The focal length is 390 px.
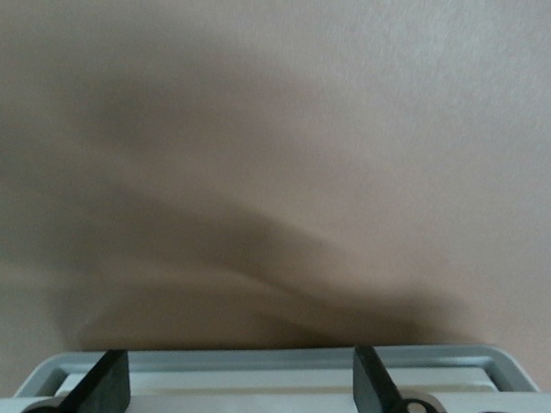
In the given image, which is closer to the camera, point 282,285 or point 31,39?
point 31,39

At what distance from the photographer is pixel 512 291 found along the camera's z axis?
0.709 ft

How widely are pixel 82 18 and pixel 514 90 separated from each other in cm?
19.5

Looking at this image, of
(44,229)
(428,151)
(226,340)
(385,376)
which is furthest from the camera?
(226,340)

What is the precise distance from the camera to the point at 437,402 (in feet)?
0.419

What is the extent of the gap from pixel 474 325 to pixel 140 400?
7.27 inches

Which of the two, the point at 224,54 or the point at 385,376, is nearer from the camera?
the point at 385,376

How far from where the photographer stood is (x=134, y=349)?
0.791 ft

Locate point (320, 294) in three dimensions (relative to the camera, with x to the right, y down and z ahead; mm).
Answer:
(26, 50, 221)

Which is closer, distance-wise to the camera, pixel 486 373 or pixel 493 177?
pixel 493 177

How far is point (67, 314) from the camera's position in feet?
0.762

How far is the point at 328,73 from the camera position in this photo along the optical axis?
0.575 feet

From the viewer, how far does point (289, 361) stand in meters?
0.221

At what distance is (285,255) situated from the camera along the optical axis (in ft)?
0.694

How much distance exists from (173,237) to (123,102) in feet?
0.239

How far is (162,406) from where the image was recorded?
0.499 feet

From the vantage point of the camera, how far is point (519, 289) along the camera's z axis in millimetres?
215

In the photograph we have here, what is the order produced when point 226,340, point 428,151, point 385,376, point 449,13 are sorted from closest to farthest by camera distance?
1. point 385,376
2. point 449,13
3. point 428,151
4. point 226,340

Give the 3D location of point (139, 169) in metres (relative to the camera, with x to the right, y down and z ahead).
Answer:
(-0.069, -0.019, 0.195)

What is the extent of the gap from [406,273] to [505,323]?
69 millimetres

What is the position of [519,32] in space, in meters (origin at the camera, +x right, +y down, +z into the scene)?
(0.104, -0.074, 0.167)

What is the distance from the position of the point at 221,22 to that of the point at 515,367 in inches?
9.09

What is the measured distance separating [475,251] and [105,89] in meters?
0.203
